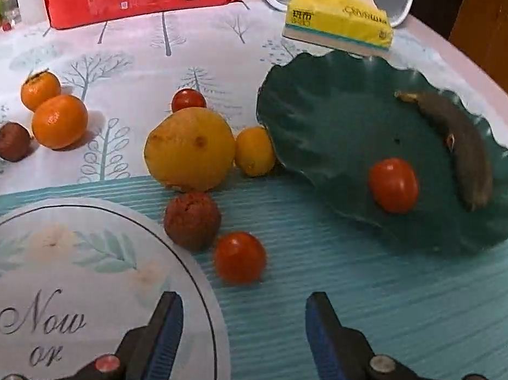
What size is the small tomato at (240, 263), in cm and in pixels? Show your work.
True span ≈ 2.7 cm
Endpoints: (240, 231), (240, 285)
Apparent span = 285 - 231 = 54 px
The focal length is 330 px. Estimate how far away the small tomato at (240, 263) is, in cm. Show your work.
Distance = focal length · true span / apparent span = 330 · 2.7 / 54 = 16.5 cm
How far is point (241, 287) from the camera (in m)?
0.177
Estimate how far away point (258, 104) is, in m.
0.234
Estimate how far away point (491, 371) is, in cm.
14.7
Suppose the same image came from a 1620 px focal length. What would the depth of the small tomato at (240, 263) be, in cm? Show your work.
Distance = focal length · true span / apparent span = 1620 · 2.7 / 54 = 81.0 cm
